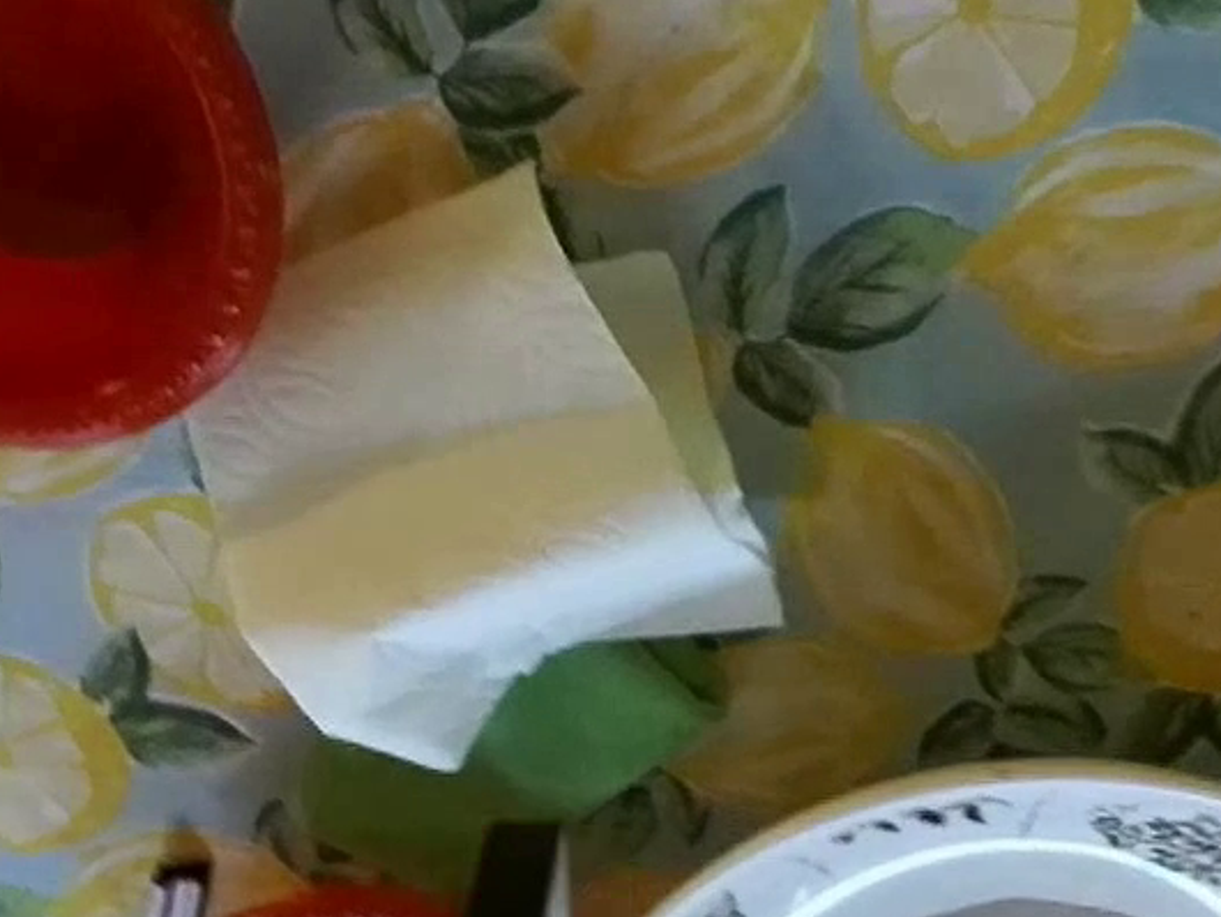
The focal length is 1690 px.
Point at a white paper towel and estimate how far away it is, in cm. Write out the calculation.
Position in the image: (452, 436)
Edges: (226, 579), (700, 375)
Size in pixels = sqrt((700 - 226)^2 + (579 - 375)^2) = 516 px
Real size ≈ 14.5 cm
Depth = focal length * real size / size in pixels = 1690 * 14.5 / 516 = 47.5 cm
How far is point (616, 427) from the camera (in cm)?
45.1
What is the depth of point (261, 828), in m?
0.584
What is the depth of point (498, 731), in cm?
53.5
